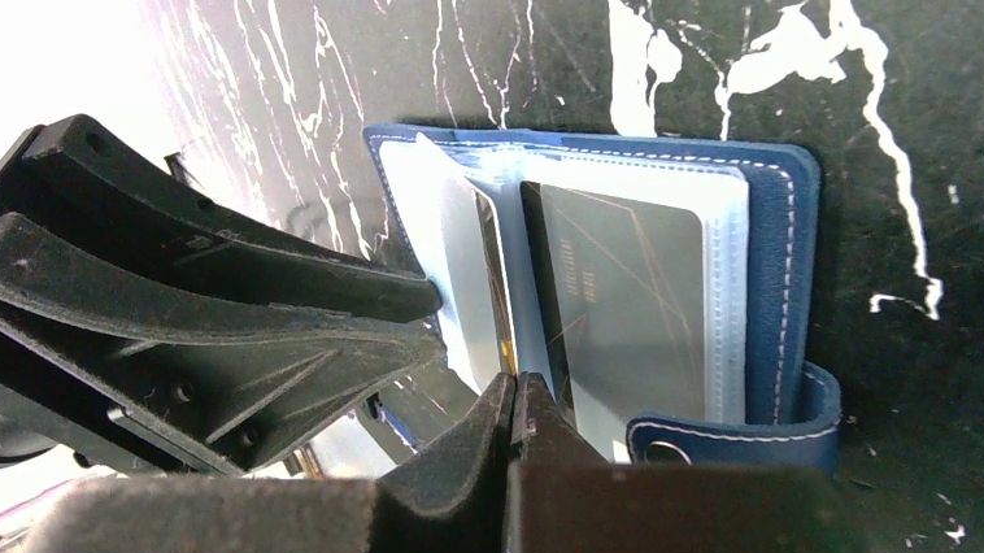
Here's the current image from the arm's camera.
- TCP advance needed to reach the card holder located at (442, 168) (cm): 5.4
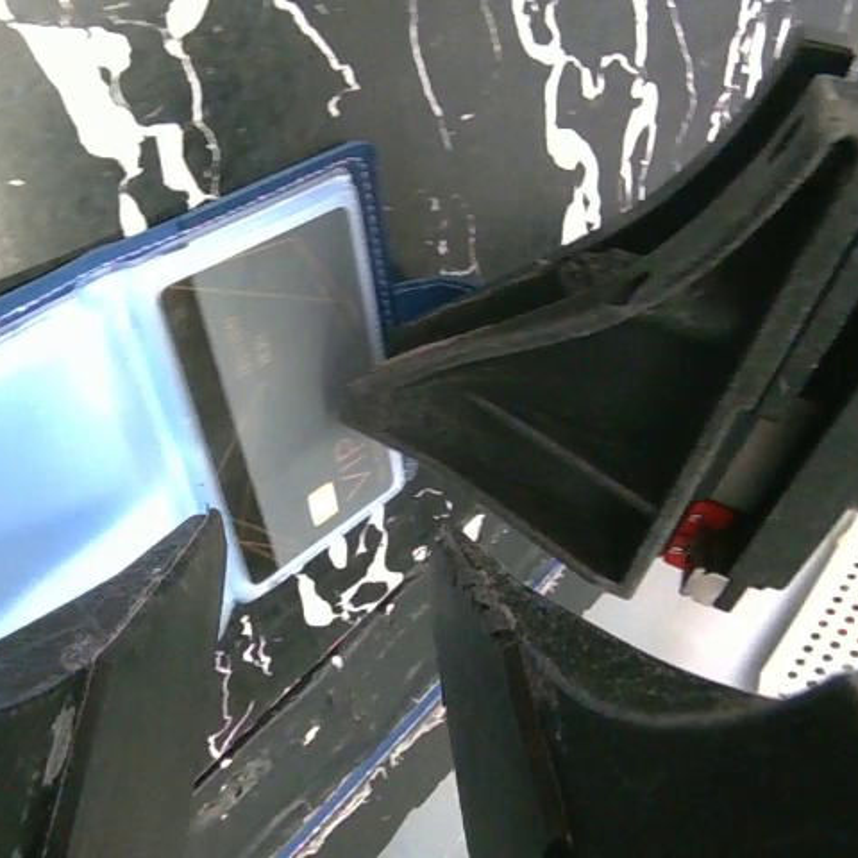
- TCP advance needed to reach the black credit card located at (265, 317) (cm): 5.3
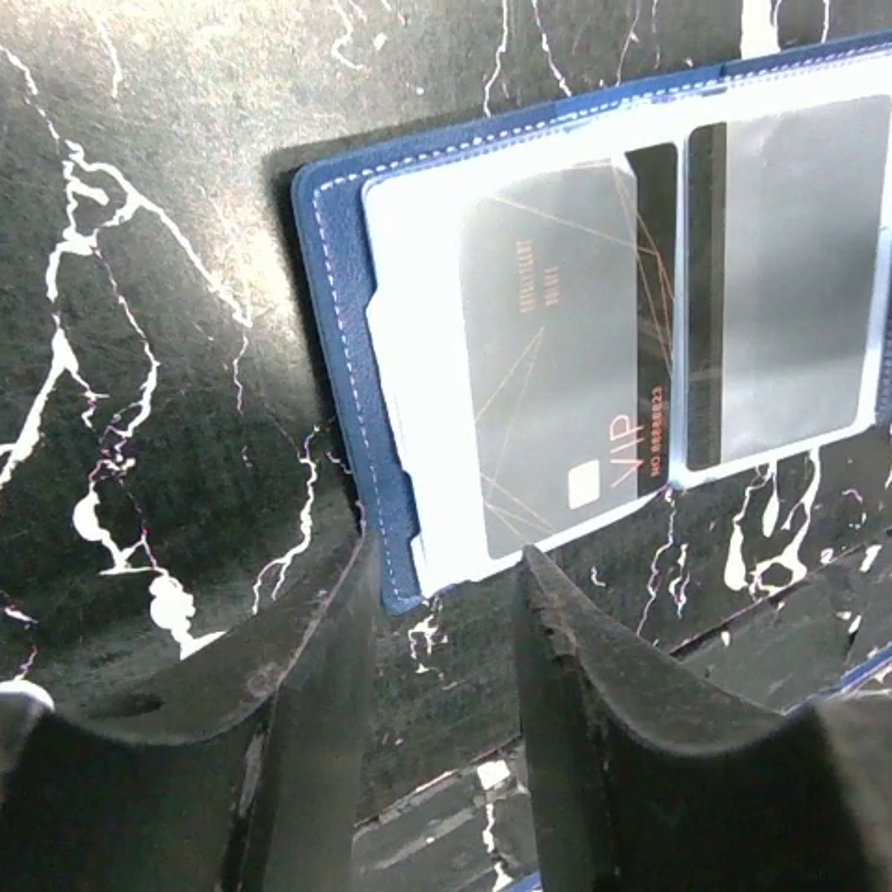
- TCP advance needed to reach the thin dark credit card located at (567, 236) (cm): 5.7
